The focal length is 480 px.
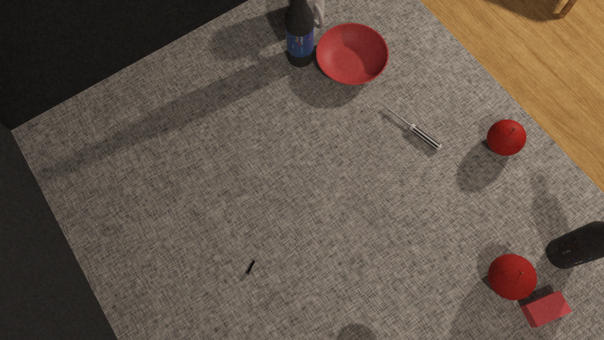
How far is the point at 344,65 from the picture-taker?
3.591 ft

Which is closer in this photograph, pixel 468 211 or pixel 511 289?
pixel 511 289

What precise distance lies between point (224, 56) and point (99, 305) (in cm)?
59.2

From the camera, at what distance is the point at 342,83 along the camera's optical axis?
1042mm

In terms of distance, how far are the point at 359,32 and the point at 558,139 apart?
1.108 meters

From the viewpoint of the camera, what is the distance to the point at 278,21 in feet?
3.754

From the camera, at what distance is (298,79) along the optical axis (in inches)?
42.82

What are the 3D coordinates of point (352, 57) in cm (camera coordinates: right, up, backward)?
(11.5, 25.7, -110.2)

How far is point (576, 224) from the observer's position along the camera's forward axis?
0.962m

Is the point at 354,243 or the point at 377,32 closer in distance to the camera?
the point at 354,243

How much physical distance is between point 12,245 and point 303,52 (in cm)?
65.6

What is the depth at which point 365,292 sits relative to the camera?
921 mm

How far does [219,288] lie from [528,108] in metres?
1.462

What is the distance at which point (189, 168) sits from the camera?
1.016m

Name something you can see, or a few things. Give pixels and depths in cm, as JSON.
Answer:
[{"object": "screwdriver", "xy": [420, 133], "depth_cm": 102.1}, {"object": "block", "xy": [545, 309], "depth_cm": 87.9}, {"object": "bowl", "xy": [352, 53], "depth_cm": 110.6}]

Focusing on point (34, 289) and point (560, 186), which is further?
point (560, 186)

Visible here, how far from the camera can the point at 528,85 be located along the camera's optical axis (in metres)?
1.892

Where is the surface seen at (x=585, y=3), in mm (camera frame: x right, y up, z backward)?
(1192, 699, -2026)
